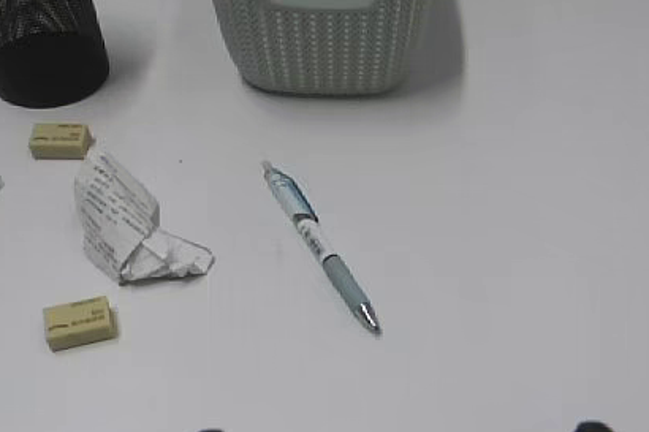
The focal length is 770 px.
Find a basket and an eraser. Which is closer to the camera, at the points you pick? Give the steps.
Basket: pixel (303, 32), depth ≈ 48.8 cm
Eraser: pixel (84, 322), depth ≈ 39.8 cm
Depths: 39.8 < 48.8
Closer: eraser
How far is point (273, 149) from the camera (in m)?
0.505
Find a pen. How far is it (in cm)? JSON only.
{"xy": [285, 187], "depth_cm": 47.6}
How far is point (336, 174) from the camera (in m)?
0.495
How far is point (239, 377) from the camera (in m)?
0.398
